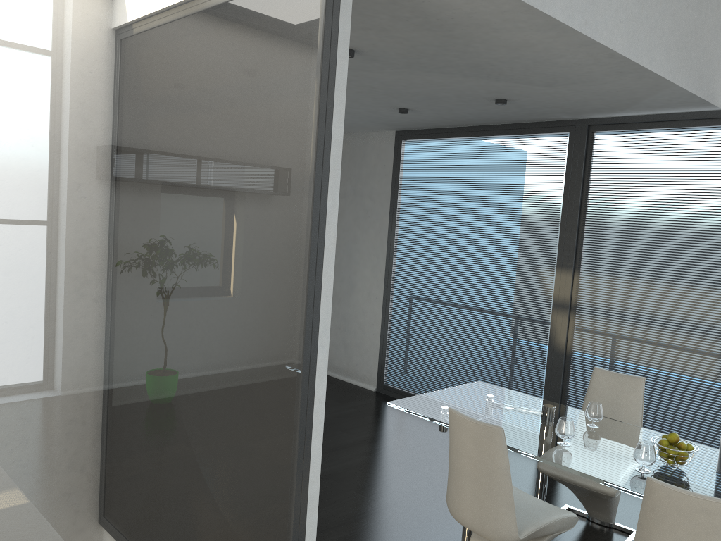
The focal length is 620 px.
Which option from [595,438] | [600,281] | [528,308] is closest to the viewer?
[595,438]

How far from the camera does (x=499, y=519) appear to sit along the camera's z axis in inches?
109

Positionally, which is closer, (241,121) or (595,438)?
(241,121)

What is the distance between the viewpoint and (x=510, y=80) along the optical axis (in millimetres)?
3792

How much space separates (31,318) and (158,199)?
428mm

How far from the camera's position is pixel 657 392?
4.51 meters

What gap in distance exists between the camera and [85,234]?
5.03 ft

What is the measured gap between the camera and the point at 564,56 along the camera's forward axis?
318 cm

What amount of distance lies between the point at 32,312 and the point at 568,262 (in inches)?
169

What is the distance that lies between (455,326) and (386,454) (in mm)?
1506

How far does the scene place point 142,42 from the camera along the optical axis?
1.58 meters

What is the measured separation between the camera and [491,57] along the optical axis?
329 cm

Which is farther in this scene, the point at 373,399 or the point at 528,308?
the point at 373,399

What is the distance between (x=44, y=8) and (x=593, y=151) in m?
4.27

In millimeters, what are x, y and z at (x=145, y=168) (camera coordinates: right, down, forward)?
(-557, -265, 1617)

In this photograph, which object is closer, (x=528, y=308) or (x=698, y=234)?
(x=698, y=234)

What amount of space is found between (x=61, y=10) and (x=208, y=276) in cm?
75

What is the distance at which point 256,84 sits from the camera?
1.82 metres

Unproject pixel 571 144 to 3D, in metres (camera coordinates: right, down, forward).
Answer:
(1.68, -1.00, 4.97)

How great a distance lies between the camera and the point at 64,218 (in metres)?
1.49

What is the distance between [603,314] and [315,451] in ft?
11.1

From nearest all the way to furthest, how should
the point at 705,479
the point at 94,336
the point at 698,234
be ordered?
the point at 94,336 < the point at 705,479 < the point at 698,234

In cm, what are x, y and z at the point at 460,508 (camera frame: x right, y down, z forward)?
(47, 112, 293)
